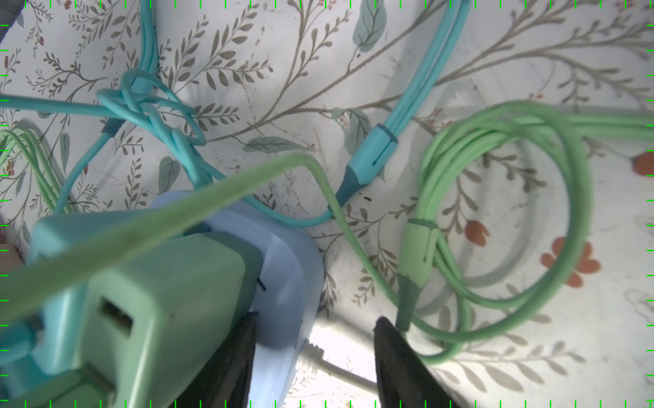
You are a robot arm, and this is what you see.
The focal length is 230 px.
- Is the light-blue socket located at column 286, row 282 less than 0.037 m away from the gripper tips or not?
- Yes.
